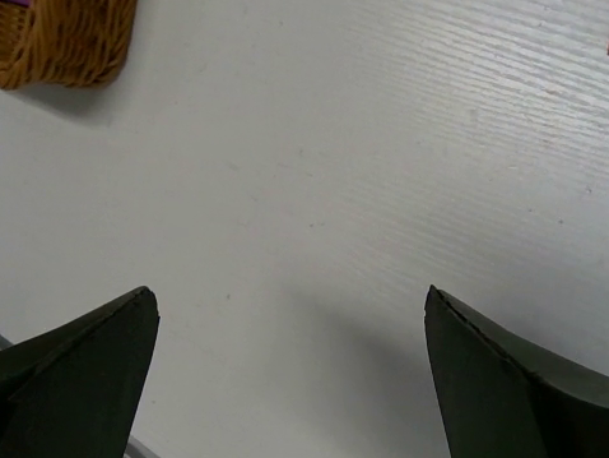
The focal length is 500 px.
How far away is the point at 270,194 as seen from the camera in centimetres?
28.5

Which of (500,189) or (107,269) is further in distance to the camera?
(107,269)

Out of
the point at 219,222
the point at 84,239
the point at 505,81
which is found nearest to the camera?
the point at 505,81

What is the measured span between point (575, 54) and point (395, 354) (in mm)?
162

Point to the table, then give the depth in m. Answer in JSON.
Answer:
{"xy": [292, 295], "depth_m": 0.283}

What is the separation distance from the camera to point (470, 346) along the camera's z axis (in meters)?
0.107

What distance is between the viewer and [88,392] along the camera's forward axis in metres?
0.103

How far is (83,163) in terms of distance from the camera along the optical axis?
35.0cm

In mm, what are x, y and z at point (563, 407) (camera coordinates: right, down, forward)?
(36, 25, 68)

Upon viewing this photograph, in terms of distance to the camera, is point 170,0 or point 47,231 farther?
point 47,231

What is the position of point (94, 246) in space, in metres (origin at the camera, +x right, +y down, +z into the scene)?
(-0.147, 0.013, 0.352)

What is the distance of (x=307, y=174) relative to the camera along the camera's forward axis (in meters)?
0.273

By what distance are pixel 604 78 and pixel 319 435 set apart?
0.229 metres

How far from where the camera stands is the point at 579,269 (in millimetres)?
217

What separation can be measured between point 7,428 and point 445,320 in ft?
0.317

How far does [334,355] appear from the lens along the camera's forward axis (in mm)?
274

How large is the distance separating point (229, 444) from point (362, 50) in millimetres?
246

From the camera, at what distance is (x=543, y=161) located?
0.221 m
